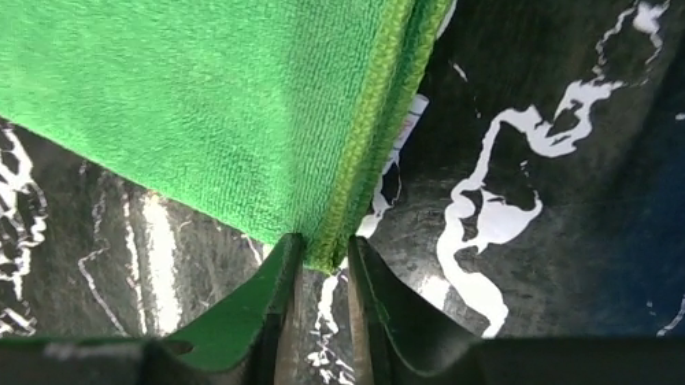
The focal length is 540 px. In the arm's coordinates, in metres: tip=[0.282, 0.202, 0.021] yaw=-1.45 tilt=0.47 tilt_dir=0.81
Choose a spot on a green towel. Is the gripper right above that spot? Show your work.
Green towel: at (210, 15)
Spot straight below the gripper: (323, 248)
Error right in the image ≈ -0.029 m
Error up in the image ≈ 0.062 m
Image right, in the arm's axes = (cos(yaw), sin(yaw)) = (cos(-1.45), sin(-1.45)) = (0.121, -0.993)
Image up, in the arm's axes = (-sin(yaw), cos(yaw)) = (0.993, 0.121)
Move = error right × image right + error up × image up = -0.029 × (0.121, -0.993) + 0.062 × (0.993, 0.121) = (0.058, 0.036) m
New position = tip + move = (0.282, 0.202) + (0.058, 0.036) = (0.340, 0.238) m
Distance to move = √(0.058² + 0.036²) = 0.068 m
Lined up (within 0.02 m)? 0.068 ≥ 0.02, so no
